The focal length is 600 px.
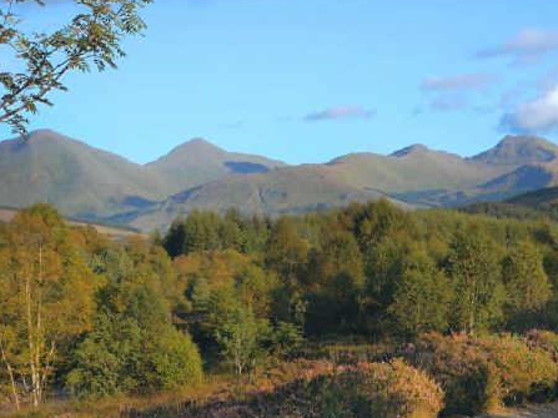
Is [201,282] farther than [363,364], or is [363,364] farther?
[201,282]

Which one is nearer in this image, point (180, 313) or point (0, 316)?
point (0, 316)

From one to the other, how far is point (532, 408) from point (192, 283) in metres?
67.9

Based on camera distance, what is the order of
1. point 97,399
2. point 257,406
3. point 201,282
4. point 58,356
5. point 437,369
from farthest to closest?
point 201,282, point 58,356, point 97,399, point 437,369, point 257,406

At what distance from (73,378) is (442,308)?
92.8 feet

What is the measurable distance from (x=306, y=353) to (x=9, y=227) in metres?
22.0

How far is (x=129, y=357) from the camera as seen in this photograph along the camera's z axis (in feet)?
133

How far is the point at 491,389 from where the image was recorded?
540 inches

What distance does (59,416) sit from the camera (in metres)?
20.3

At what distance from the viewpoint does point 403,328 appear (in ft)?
162

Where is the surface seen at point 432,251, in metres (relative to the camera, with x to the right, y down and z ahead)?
(18.96, 5.24, 72.66)

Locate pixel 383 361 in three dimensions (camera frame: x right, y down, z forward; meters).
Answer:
(2.63, 3.82, 14.80)

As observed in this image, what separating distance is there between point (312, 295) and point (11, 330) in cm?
3594

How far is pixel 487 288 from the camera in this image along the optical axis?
5076 centimetres

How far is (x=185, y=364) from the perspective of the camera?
39430 millimetres

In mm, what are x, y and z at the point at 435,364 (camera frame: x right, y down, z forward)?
(3858, 3866, 14471)

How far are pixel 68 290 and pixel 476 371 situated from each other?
26.8 metres

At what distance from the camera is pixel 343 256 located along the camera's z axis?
2610 inches

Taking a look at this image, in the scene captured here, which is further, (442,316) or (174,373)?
(442,316)

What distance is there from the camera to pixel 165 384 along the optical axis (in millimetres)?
38167

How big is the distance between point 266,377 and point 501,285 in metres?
36.8

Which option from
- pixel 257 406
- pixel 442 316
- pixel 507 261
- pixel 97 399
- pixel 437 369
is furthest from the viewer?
pixel 507 261

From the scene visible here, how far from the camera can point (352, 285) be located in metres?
60.0
